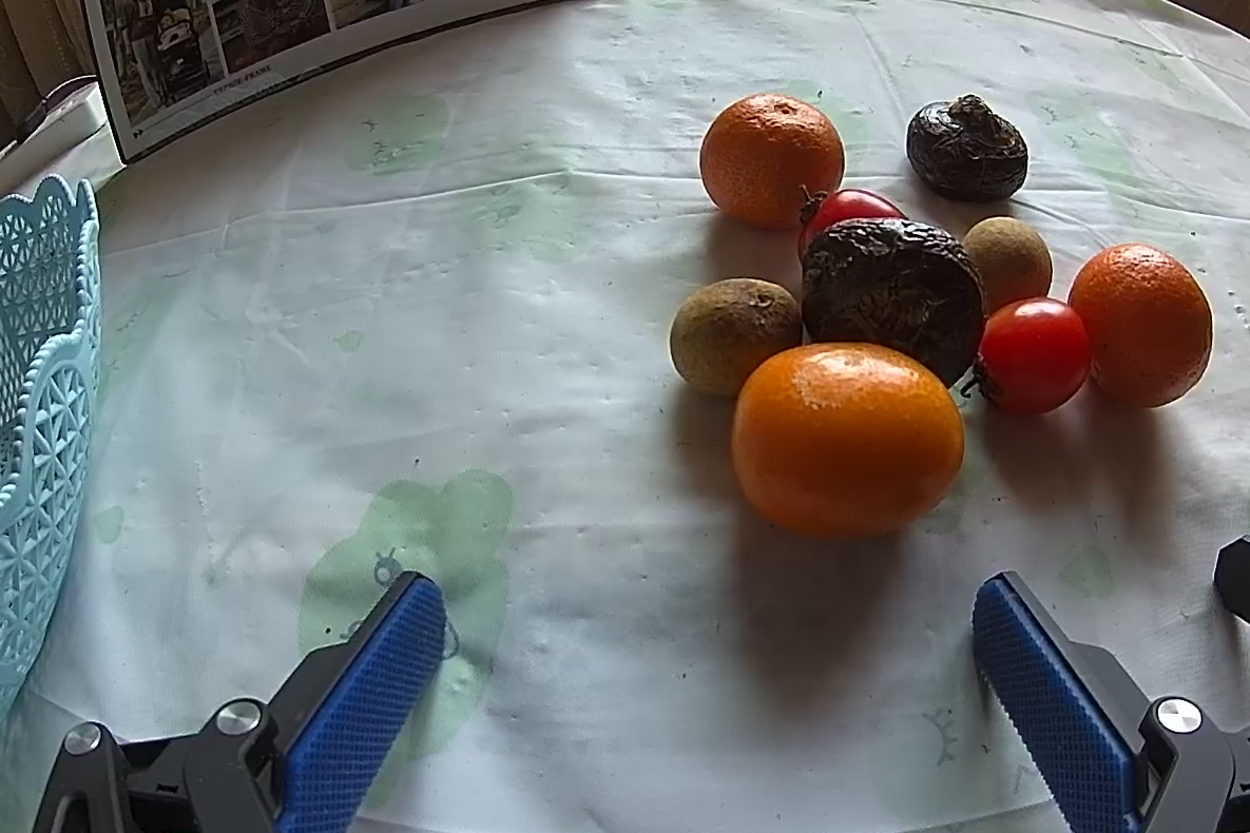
1. If a robot used the large orange near [848, 438]'s position as its estimate of where the tomato near [1036, 348] is, which way would that estimate be off in the image, right or left?
A) left
B) right
A
2. If the photo is flipped horizontally, on which side of the large orange near [848, 438] would the tomato near [1036, 348] appear: left or right?
A) left
B) right
A
3. Which of the large orange near [848, 438] or the dark wrinkled avocado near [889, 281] would a wiper moving downward from the image's top border reach sooner?
A) the large orange
B) the dark wrinkled avocado
B
